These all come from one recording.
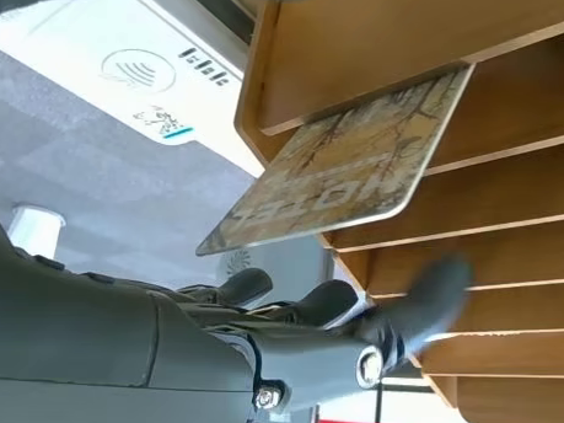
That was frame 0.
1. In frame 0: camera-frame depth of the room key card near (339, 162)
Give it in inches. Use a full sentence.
The estimated depth of the room key card near (339, 162) from the camera is 4.6 inches.
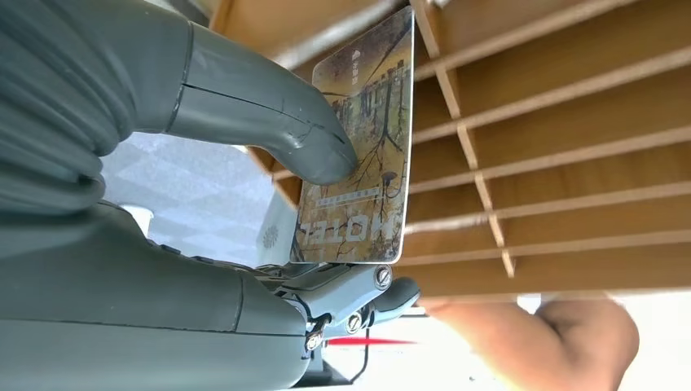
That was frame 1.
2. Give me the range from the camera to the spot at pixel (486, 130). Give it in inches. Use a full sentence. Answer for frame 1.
Relative to the camera, the spot at pixel (486, 130) sits at a depth of 6.0 inches.
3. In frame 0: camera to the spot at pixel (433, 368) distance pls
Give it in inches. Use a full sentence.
The distance from the camera to the spot at pixel (433, 368) is 8.7 inches.
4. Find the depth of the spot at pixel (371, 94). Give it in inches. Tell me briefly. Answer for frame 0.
The spot at pixel (371, 94) sits 5.5 inches from the camera.
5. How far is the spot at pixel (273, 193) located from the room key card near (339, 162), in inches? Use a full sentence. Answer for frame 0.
Taking depth into account, the spot at pixel (273, 193) and the room key card near (339, 162) are 0.7 inches apart.
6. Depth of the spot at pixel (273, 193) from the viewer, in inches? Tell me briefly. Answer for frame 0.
The spot at pixel (273, 193) sits 4.9 inches from the camera.
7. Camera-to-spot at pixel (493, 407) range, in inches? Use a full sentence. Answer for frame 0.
Looking through the camera, the spot at pixel (493, 407) is about 8.7 inches away.
